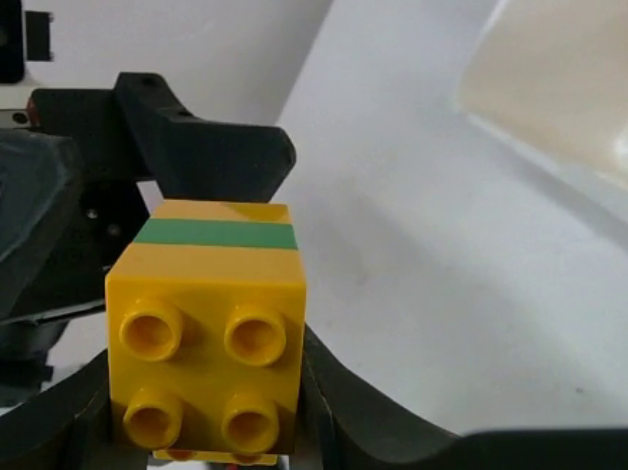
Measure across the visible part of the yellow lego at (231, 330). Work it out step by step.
Actual span ≈ 3.1 cm
Endpoints: (109, 330), (302, 330)
Apparent span = 302 − 109 = 193 px
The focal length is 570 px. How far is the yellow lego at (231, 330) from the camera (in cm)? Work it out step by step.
Depth = focal length × actual span / apparent span = 570 × 3.1 / 193 = 9.2 cm
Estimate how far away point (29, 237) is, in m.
0.15
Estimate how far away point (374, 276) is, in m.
0.41
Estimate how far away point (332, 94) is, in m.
0.54
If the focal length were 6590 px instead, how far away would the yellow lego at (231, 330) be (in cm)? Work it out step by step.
Depth = focal length × actual span / apparent span = 6590 × 3.1 / 193 = 105.8 cm
